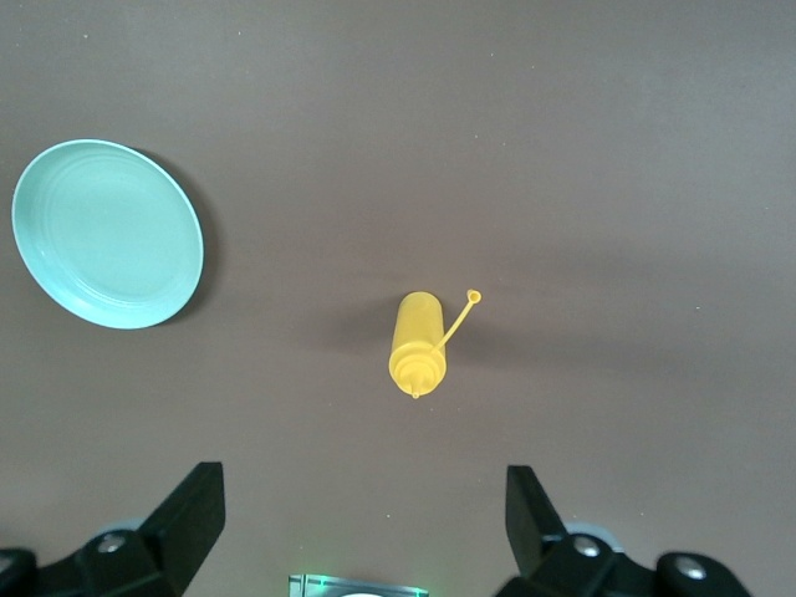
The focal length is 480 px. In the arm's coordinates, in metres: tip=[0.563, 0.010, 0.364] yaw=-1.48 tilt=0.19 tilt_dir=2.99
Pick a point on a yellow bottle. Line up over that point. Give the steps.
Yellow bottle: at (418, 366)
Spot straight below the gripper: (403, 253)
Gap right in the picture ≈ 0.017 m
Gap up in the picture ≈ -0.060 m
Picture right, in the arm's axes = (cos(yaw), sin(yaw)) = (cos(-1.48), sin(-1.48)) = (0.091, -0.996)
Picture up, in the arm's axes = (-sin(yaw), cos(yaw)) = (0.996, 0.091)
Move = gap right × picture right + gap up × picture up = 0.017 × (0.091, -0.996) + (-0.060) × (0.996, 0.091) = (-0.058, -0.022) m
Target = tip + move = (0.563, 0.010) + (-0.058, -0.022) = (0.505, -0.012) m
Length of the move = √((-0.058)² + (-0.022)²) = 0.062 m
Lined up before moving (within 0.02 m)? 0.062 ≥ 0.02, so no
